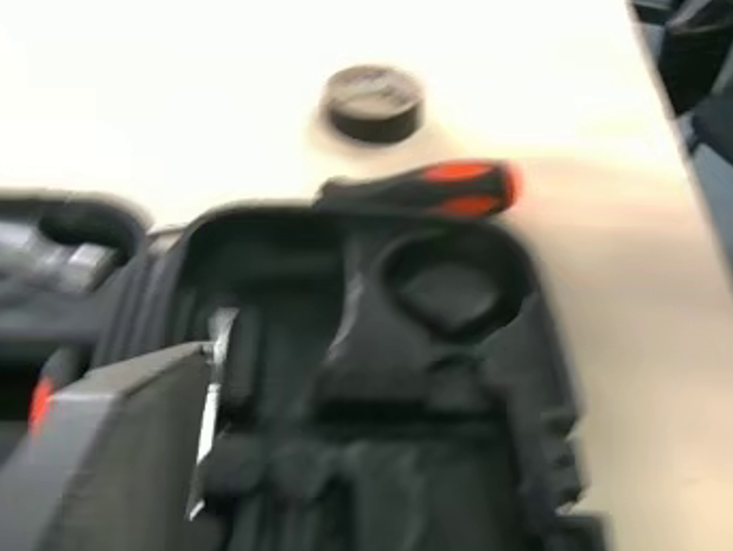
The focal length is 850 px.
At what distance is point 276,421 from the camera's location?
285 mm

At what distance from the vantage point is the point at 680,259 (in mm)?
376

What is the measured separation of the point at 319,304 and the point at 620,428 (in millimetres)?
123

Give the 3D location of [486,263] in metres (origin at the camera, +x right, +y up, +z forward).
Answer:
(0.048, 0.004, 0.340)

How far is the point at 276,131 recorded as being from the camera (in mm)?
445

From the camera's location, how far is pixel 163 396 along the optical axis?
90 millimetres

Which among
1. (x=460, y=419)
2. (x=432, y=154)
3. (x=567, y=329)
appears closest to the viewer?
(x=460, y=419)

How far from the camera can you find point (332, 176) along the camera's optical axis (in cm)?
41.8

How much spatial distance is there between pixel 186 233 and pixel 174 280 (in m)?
0.027

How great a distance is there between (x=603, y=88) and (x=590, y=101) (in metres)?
0.020

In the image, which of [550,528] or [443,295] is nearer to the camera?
[550,528]

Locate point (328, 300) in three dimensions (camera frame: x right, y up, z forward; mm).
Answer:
(-15, -10, 331)

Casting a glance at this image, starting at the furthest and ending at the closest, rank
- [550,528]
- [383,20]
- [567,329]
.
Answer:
[383,20]
[567,329]
[550,528]

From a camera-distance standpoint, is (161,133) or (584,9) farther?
(584,9)

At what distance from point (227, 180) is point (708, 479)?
253 millimetres

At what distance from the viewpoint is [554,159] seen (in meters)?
0.433

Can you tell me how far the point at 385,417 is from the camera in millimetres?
289

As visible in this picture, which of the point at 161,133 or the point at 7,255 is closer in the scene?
the point at 7,255

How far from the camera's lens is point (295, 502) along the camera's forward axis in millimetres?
251

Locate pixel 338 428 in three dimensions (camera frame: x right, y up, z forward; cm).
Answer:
(-0.9, -5.2, 28.6)

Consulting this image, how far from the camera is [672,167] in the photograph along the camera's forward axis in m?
0.429

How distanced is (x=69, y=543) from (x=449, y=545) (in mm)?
205

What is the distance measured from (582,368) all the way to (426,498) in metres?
0.093
